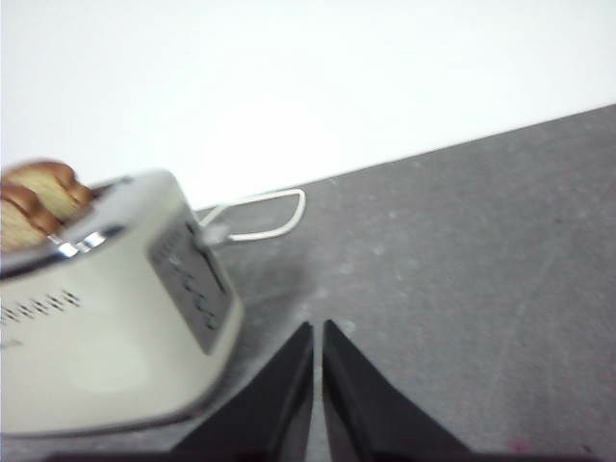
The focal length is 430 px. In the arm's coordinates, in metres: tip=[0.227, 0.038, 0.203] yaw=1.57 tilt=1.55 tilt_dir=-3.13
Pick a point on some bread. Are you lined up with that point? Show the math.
Bread: at (17, 230)
Spot straight below the gripper: below the image
Error right in the image ~ -0.223 m
Error up in the image ~ 0.194 m
Image right, in the arm's axes = (cos(yaw), sin(yaw)) = (cos(1.57), sin(1.57)) = (0.001, 1.000)
Image up, in the arm's axes = (-sin(yaw), cos(yaw)) = (-1.000, 0.001)
Move = error right * image right + error up * image up = -0.223 * (0.001, 1.000) + 0.194 * (-1.000, 0.001) = (-0.194, -0.223) m
Goal = tip + move = (0.227, 0.038) + (-0.194, -0.223) = (0.033, -0.185) m
Length of the move = sqrt((-0.194)**2 + (-0.223)**2) = 0.296 m
Lined up (within 0.02 m)? 0.296 >= 0.02, so no
